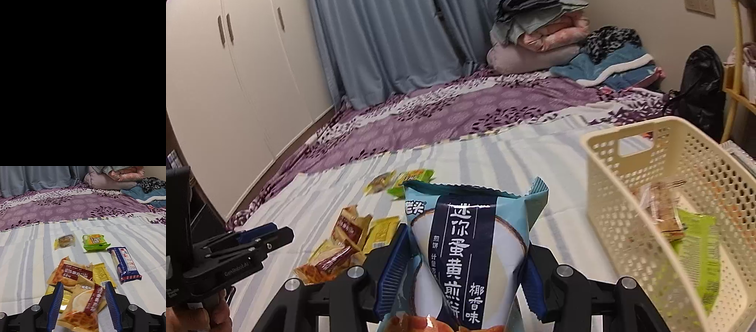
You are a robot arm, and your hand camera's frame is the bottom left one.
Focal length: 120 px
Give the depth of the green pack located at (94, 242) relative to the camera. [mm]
About 347 mm.

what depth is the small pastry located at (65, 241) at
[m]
About 0.374 m.

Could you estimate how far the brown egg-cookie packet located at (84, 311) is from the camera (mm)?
About 168 mm.

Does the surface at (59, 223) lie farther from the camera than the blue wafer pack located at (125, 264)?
Yes.

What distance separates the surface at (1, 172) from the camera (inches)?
About 36.8 in.

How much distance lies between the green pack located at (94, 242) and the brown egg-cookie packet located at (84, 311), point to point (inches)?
About 8.4 in.

